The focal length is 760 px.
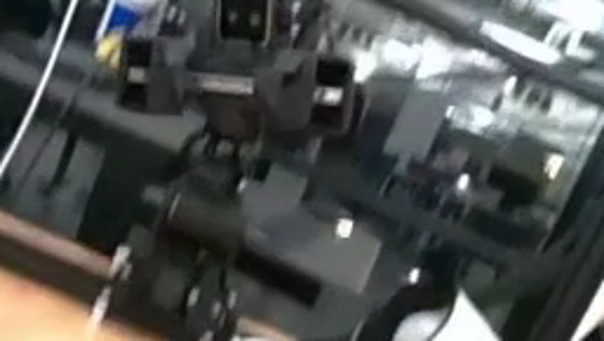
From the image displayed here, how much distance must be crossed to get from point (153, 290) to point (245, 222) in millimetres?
115

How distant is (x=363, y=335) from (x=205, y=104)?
0.819 feet

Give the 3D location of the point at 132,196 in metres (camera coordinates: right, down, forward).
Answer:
(-0.256, 0.039, 1.131)

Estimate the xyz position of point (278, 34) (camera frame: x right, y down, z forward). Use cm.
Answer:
(-2.1, -10.8, 62.9)

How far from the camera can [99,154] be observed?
1137 millimetres

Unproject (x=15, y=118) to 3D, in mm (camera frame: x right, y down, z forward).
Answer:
(-444, -80, 1158)

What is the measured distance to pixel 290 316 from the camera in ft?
3.549

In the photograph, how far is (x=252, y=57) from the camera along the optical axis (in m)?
0.626

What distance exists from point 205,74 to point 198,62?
12 mm

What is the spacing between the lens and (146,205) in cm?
112.8

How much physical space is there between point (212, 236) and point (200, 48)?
19.5 centimetres

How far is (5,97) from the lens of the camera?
1166 mm

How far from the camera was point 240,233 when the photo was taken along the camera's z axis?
29.10 inches

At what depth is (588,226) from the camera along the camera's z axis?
75.5 cm

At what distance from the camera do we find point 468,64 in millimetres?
3995

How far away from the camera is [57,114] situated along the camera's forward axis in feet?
3.756

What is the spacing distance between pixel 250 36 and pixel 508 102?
3.383 meters
